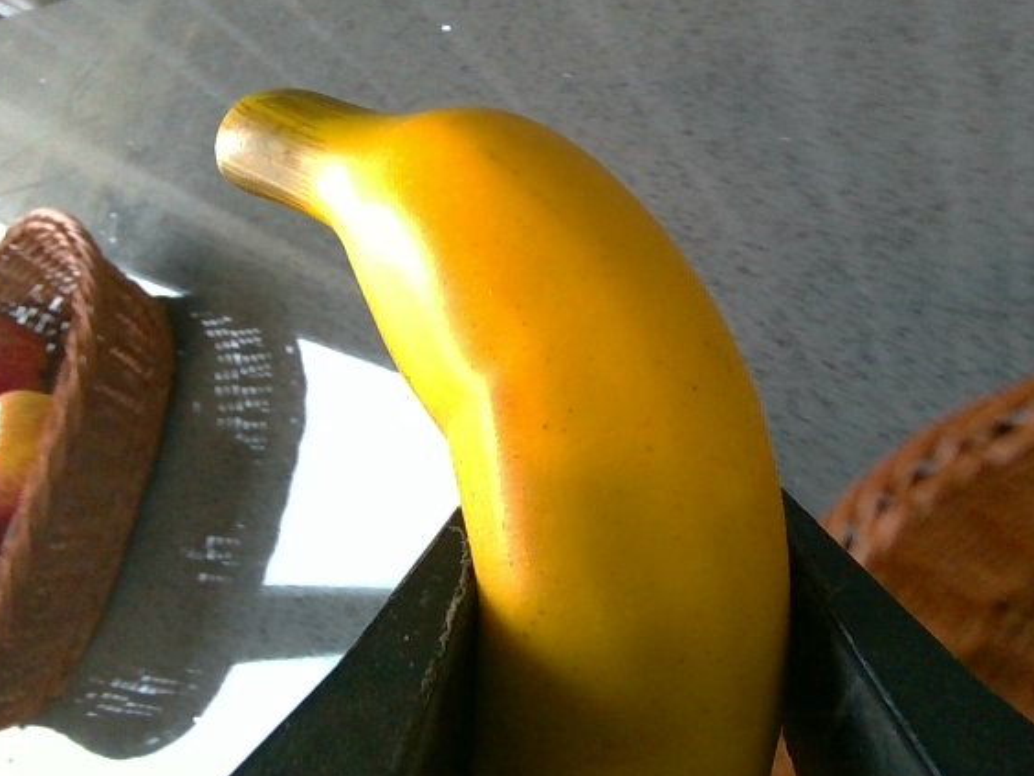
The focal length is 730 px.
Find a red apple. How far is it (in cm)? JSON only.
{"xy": [13, 356], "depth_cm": 44.0}
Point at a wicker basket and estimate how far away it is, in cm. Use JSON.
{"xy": [1003, 525], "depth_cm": 17.0}
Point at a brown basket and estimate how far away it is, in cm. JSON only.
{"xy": [46, 277], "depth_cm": 45.4}
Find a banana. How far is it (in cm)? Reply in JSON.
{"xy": [556, 332], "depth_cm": 7.5}
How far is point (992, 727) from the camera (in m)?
0.061
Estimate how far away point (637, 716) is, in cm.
6.9
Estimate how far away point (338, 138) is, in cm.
10.0
